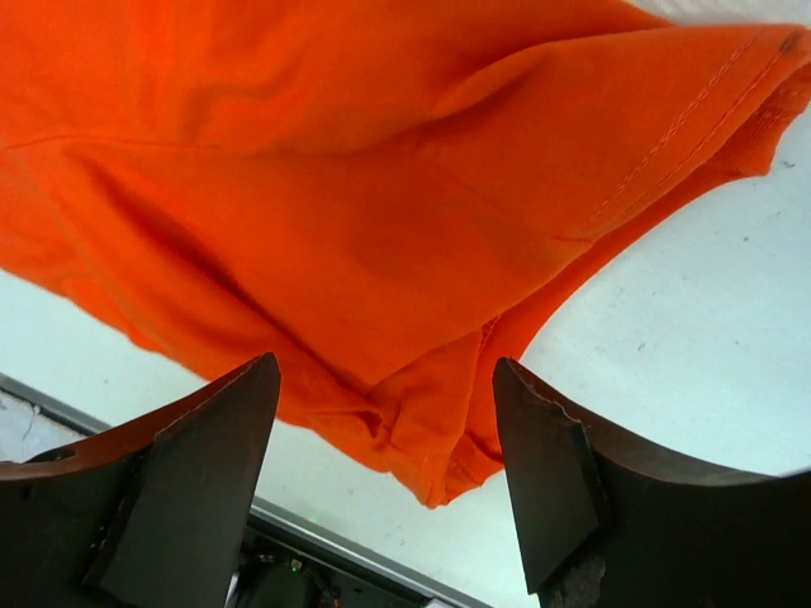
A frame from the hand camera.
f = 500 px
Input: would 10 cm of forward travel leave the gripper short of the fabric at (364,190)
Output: Nope
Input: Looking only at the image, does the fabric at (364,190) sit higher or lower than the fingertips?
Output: Higher
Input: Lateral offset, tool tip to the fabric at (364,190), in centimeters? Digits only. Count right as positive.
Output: -0.9
